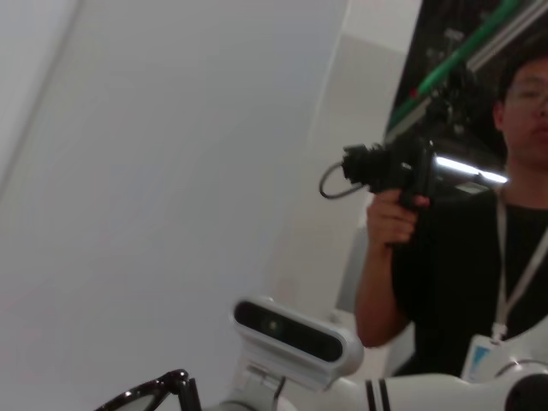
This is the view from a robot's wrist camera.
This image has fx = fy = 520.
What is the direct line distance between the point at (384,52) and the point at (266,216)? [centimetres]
About 120.5 centimetres.
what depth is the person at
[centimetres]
About 83.8 centimetres.
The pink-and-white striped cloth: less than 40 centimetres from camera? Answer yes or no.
The camera can't see the pink-and-white striped cloth from here.
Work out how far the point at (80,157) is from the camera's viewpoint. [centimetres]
About 69.0 centimetres.
